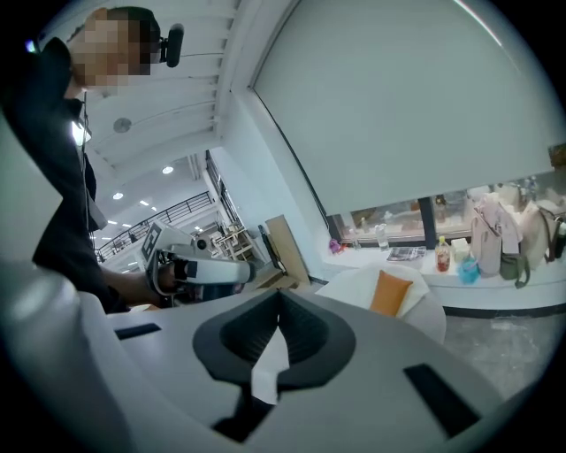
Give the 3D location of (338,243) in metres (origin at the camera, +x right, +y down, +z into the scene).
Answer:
(0.619, 0.225, 1.401)

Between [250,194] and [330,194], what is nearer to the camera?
[330,194]

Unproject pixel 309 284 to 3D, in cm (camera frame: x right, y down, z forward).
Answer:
(37.4, 82.3, 168.7)

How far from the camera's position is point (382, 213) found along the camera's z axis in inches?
43.40

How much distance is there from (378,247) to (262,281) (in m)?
1.648

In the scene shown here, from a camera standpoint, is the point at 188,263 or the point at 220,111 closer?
the point at 188,263

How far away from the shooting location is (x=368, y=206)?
92.1 cm

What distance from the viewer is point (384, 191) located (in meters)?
0.766

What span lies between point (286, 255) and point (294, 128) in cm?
161.5

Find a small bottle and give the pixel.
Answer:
[442,254]

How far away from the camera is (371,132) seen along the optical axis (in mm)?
654

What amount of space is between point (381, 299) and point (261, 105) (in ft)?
6.825

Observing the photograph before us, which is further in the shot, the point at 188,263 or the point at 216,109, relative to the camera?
the point at 216,109

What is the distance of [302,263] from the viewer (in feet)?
5.541

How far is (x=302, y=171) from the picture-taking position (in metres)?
1.363

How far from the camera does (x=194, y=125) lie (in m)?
1.646

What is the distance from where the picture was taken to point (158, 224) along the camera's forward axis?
16.1 cm

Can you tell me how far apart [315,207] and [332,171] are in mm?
432
